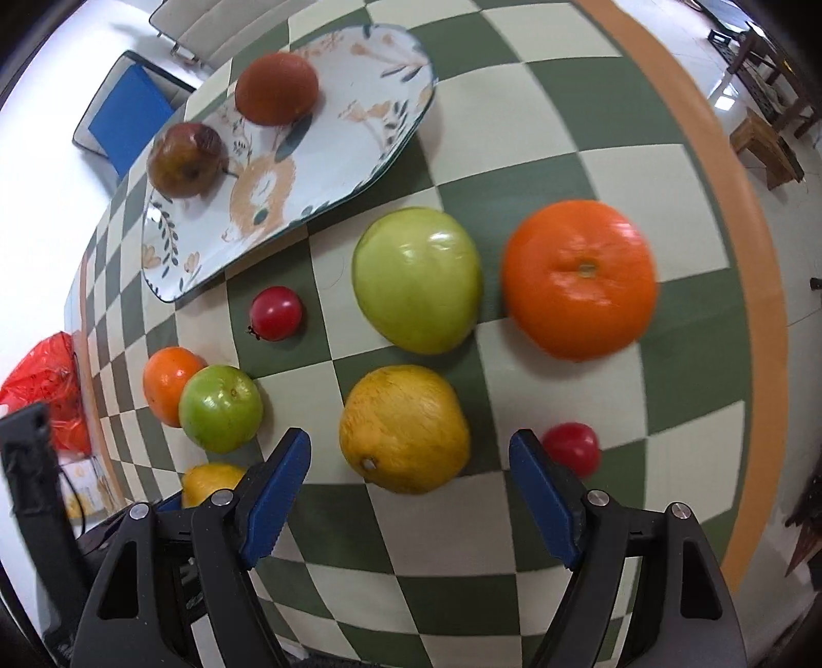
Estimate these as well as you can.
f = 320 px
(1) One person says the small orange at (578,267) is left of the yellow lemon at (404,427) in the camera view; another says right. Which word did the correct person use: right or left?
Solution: right
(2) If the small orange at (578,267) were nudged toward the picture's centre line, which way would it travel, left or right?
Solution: left
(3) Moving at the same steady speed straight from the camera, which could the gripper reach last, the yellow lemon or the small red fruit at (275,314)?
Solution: the small red fruit
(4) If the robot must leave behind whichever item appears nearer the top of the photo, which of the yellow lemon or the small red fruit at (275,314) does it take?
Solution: the yellow lemon
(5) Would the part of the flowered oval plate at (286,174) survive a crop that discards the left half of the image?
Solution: no
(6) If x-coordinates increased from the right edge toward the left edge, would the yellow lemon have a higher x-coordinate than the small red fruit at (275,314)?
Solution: no
